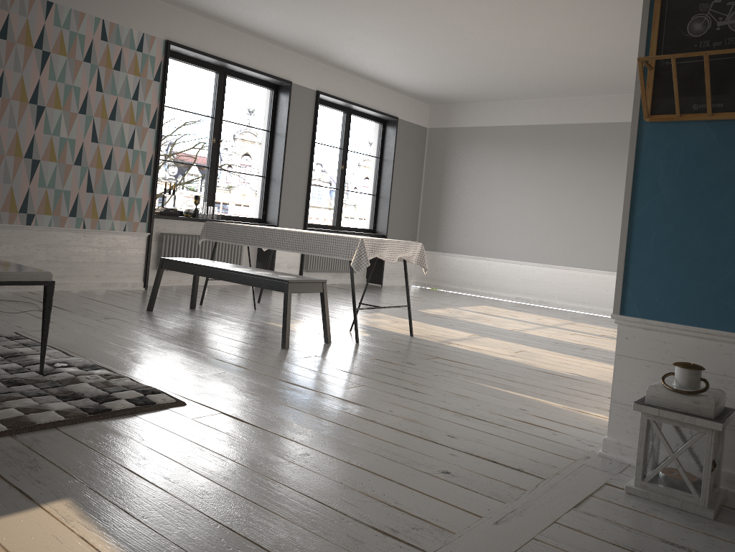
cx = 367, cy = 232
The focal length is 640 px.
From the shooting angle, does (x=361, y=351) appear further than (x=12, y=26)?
No

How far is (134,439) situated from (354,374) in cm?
158

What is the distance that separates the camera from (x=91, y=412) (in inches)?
99.8

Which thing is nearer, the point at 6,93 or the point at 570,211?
the point at 6,93

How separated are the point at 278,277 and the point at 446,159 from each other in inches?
250

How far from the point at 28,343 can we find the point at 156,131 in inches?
137

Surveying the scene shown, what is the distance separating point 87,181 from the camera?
6.13 m

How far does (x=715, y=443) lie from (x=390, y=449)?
3.78 ft

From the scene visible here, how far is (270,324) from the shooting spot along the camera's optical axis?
521 centimetres

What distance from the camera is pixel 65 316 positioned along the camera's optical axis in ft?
15.4

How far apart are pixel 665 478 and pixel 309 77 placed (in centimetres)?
699

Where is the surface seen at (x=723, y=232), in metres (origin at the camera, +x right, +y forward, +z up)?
(1.37, 2.44, 0.00)

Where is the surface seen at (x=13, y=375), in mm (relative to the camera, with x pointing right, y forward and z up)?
(-1645, 2955, -665)

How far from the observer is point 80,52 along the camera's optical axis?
5.98 m

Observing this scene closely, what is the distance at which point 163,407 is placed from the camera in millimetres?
2730

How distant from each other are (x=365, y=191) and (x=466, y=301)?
163 ft

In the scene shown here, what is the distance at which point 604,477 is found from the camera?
7.88ft

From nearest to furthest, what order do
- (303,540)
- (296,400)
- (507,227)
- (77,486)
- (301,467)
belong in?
(303,540)
(77,486)
(301,467)
(296,400)
(507,227)

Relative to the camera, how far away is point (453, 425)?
2.89 metres

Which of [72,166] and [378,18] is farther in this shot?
[378,18]

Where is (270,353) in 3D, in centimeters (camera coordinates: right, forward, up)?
(-62, 406, -78)

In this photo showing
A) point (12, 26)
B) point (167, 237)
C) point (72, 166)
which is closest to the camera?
point (12, 26)

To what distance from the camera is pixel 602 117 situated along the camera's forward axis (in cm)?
876
